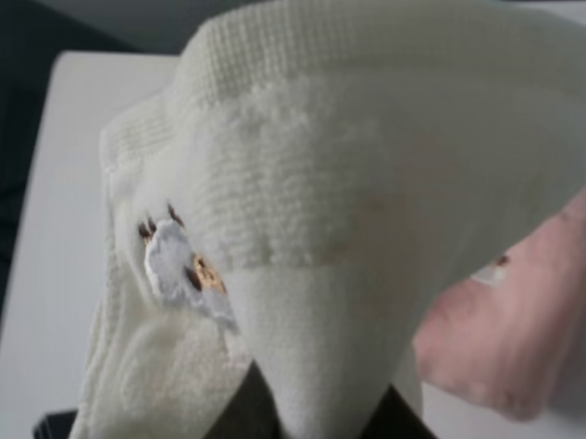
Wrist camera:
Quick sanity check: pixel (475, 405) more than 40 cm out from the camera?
no

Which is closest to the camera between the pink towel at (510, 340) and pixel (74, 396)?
the pink towel at (510, 340)

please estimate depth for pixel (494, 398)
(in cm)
32.4 cm

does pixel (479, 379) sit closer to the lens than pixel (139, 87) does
yes

